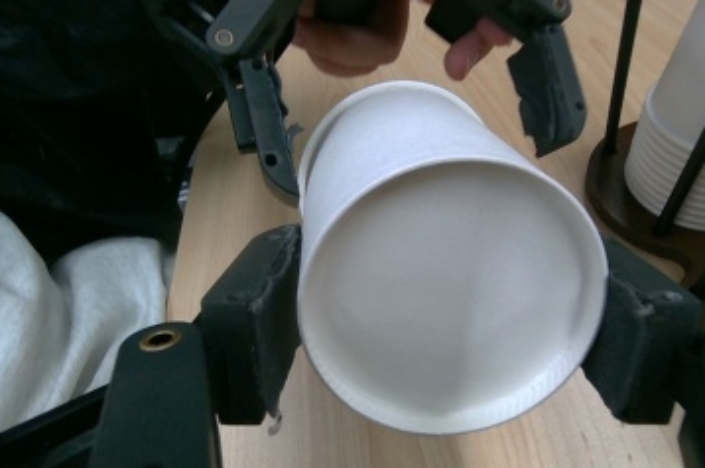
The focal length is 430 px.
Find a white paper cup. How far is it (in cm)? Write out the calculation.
Location: (453, 282)
Opposite edges: (328, 384), (523, 158)
Span in pixels = √((523 − 328)² + (384 − 158)²) = 298 px
Real span ≈ 5.2 cm
Distance from the camera = focal length × real span ÷ span in pixels = 430 × 5.2 ÷ 298 = 7.5 cm
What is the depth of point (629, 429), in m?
0.18
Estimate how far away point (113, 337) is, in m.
0.25
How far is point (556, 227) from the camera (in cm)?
7.3
